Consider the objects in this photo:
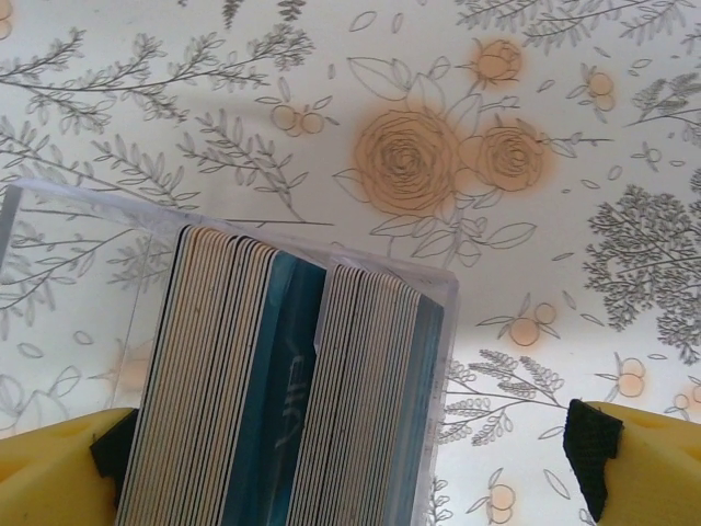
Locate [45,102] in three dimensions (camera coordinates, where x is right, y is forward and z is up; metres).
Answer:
(-0.106, 0.146, 0.055)

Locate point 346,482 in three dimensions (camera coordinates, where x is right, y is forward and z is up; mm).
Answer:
(-2, 91, -47)

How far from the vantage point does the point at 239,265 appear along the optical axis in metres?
0.081

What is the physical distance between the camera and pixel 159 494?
77 mm

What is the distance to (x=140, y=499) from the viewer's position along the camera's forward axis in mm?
76

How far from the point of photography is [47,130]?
14.5cm

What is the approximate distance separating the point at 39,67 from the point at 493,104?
6.50 inches

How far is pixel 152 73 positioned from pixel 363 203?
8.8 centimetres

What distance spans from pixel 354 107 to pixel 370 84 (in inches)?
0.45

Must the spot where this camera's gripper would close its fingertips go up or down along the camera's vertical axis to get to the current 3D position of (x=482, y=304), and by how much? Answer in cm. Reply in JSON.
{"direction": "up", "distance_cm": 2.0}

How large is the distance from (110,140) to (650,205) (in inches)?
8.17

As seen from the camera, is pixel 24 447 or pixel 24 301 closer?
pixel 24 447

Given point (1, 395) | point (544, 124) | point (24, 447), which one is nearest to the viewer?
point (24, 447)

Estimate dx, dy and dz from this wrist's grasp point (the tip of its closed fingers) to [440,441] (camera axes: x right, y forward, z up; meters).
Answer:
(0.030, 0.058, -0.028)

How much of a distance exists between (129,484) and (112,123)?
0.401 feet

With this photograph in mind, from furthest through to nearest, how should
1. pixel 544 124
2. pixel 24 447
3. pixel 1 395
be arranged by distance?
pixel 544 124 → pixel 1 395 → pixel 24 447

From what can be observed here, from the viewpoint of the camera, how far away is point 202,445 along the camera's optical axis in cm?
7.8

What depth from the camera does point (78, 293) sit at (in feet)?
0.463

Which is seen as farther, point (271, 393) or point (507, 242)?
point (507, 242)

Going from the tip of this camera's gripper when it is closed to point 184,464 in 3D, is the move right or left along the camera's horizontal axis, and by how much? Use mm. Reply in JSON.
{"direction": "left", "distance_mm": 32}

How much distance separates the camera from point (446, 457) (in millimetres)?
151

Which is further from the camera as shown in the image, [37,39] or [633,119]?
[633,119]

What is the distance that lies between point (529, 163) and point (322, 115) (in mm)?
82

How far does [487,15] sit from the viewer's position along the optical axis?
6.72 inches

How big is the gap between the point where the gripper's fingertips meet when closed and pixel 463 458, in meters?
0.078

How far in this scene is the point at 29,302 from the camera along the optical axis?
0.456 feet

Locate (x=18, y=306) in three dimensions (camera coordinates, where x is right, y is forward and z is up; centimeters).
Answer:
(-11.0, 13.9, -1.4)
